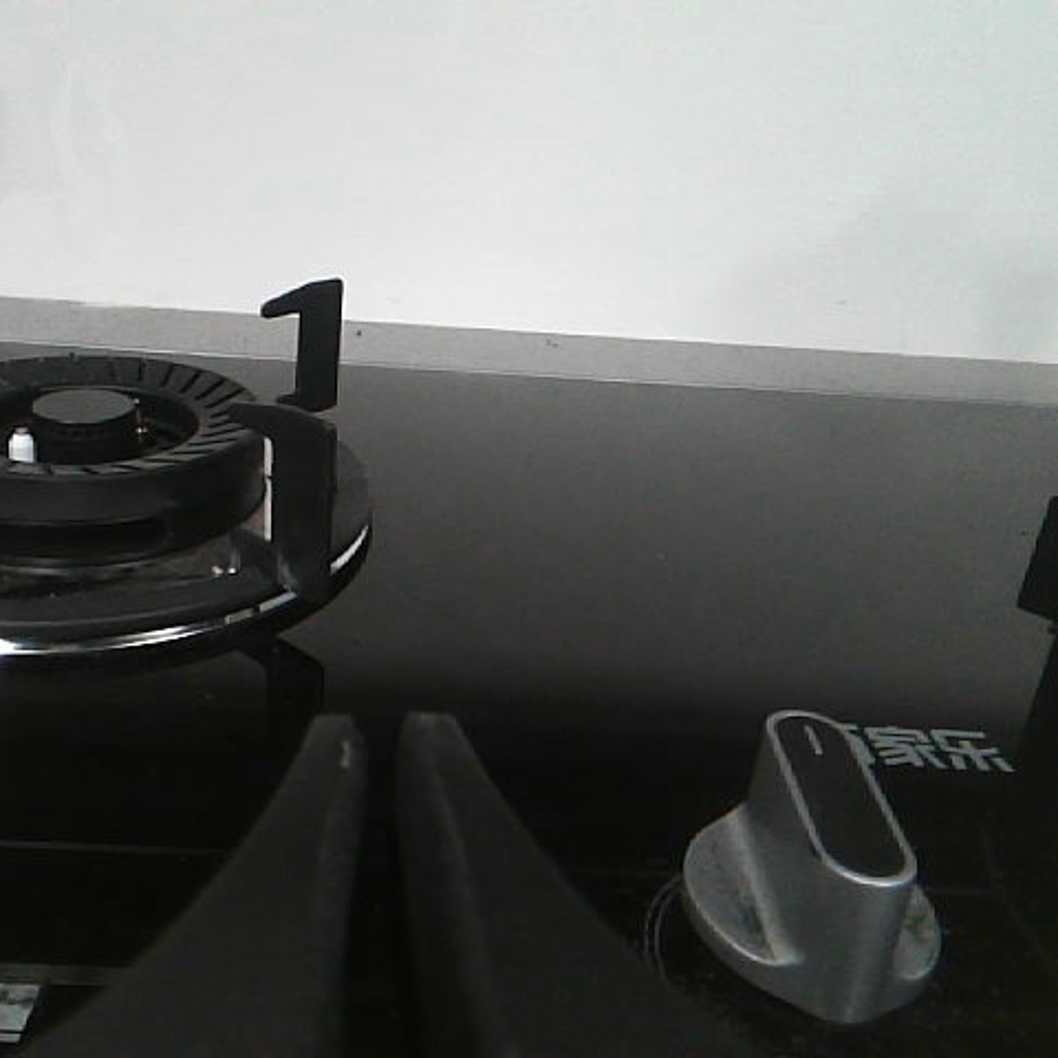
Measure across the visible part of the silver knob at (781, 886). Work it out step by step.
Physical size ≈ 3.9 cm
Endpoints: (698, 929), (899, 828)
Size in pixels = √((899 − 698)² + (929 − 828)²) = 225 px
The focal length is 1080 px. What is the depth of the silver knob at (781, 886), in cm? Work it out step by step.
Depth = focal length × physical size / size in pixels = 1080 × 3.9 / 225 = 18.7 cm
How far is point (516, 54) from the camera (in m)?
0.53
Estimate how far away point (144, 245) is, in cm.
56.6
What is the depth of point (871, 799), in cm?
18.6
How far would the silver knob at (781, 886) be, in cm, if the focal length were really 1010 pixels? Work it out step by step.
Depth = focal length × physical size / size in pixels = 1010 × 3.9 / 225 = 17.5 cm
